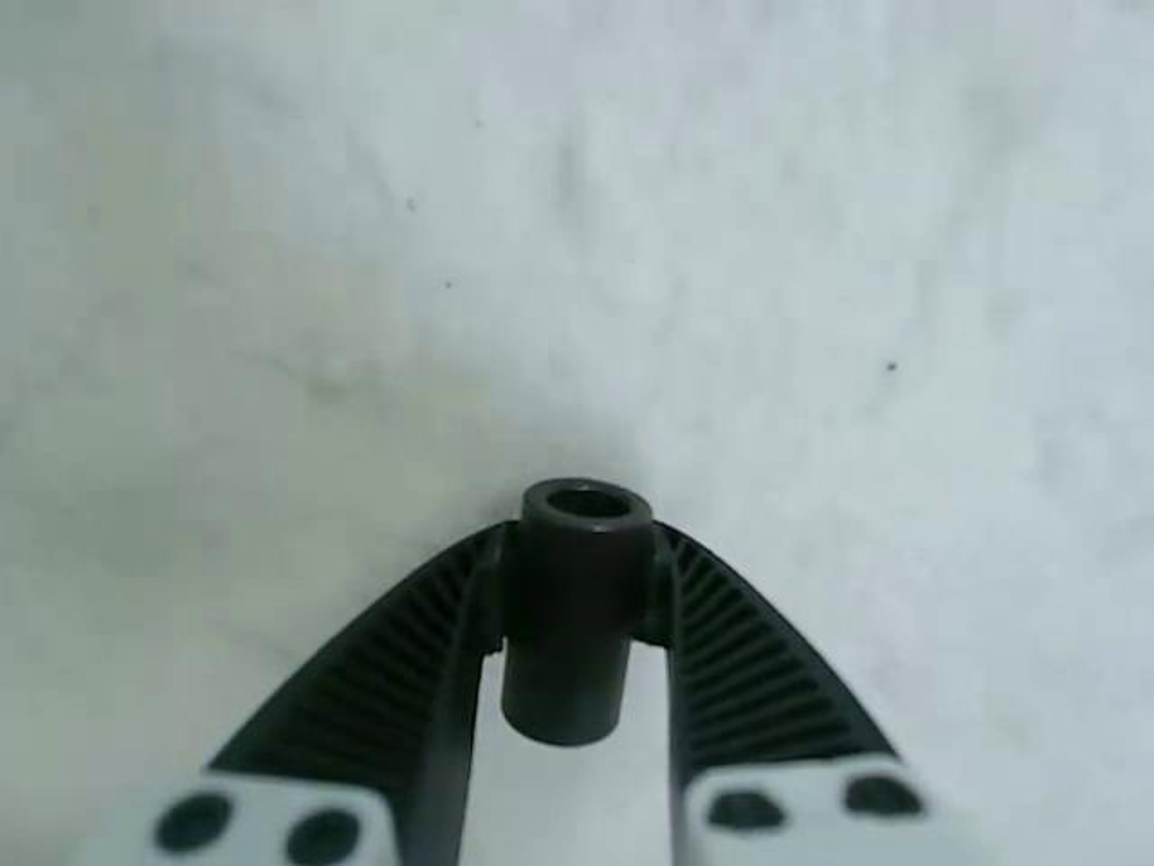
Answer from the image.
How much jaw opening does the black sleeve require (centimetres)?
1.8 cm
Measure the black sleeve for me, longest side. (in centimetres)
3.8 cm
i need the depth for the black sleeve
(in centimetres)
10.9 cm
